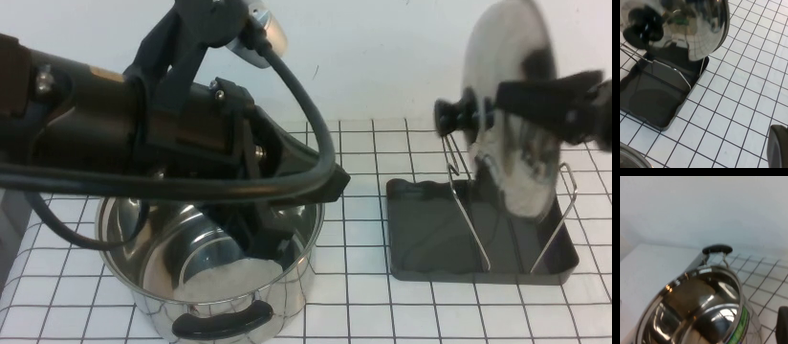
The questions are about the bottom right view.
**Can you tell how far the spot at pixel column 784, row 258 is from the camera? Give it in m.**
~0.548 m

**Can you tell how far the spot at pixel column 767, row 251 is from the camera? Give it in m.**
~0.571 m

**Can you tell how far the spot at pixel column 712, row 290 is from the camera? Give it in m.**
~0.497 m

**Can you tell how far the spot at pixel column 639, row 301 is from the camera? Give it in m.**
~0.803 m

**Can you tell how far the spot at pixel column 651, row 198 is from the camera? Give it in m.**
~0.777 m

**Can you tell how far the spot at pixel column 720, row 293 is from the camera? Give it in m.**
~0.492 m

